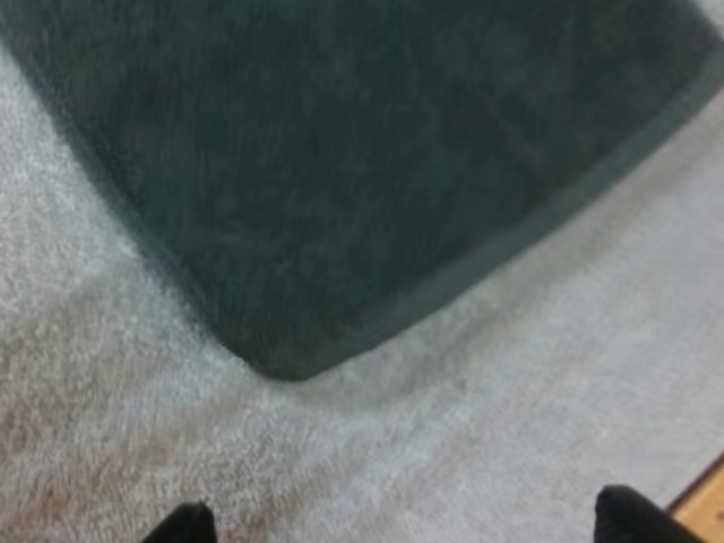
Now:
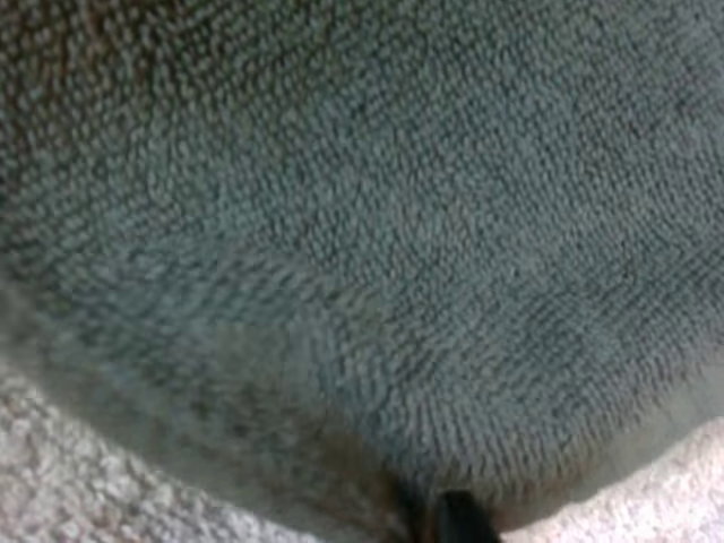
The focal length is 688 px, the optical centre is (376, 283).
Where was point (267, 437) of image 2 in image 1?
[230, 269]
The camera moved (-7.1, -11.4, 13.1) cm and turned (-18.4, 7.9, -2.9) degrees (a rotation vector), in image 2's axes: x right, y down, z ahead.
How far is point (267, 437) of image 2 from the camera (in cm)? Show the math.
In image 1: (230, 269)
Lens distortion: small
Corrected for the turn = (230, 269) rotated by (18.4, -7.9, 2.9) degrees = (120, 22)
Parallax in y = 22 - 437 = -415 px
Pixels from centre = 22 - 283 = -261 px
Depth = (focal length * move down - pixels from centre * move ahead) / parallax = (688 * (-11.4) - (-261) * 13.1) / (-415) = (-7843.2 - (-3419.1)) / (-415) = -4424.1 / (-415) = 10.7 cm
